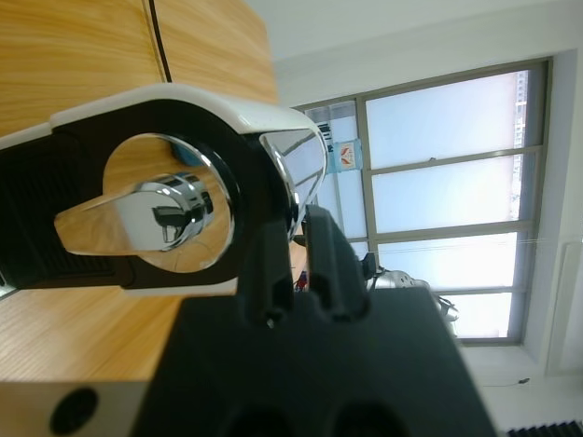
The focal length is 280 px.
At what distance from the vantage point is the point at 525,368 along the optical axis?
7.003 feet

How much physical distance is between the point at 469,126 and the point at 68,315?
235.4 centimetres

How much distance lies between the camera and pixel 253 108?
139 mm

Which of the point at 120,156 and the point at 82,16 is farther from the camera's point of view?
the point at 82,16

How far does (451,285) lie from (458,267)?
0.562ft

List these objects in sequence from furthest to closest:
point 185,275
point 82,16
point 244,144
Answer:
point 82,16 → point 185,275 → point 244,144

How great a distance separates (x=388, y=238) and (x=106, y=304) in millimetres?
2258

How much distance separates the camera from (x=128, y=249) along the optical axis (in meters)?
0.11

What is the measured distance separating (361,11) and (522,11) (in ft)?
3.15

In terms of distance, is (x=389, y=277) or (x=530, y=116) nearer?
(x=389, y=277)

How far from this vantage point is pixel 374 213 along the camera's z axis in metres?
2.28

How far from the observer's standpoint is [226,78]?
0.60 metres

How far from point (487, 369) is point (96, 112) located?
9.929ft

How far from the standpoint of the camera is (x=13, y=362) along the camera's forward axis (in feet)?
0.62

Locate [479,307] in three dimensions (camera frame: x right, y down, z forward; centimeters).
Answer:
(158.8, 75.4, 226.2)

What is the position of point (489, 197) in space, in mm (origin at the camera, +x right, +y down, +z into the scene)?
(1453, -157, 2023)

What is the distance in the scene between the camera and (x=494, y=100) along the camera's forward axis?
187.6 centimetres

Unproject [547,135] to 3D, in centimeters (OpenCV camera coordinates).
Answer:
(168.0, -54.7, 180.1)

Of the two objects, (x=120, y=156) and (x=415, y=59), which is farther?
(x=415, y=59)

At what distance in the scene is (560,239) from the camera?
174.6cm

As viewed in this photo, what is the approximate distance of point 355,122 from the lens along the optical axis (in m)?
2.17

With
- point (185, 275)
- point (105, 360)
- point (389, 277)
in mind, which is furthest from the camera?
point (389, 277)

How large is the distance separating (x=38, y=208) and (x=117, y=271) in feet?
0.18
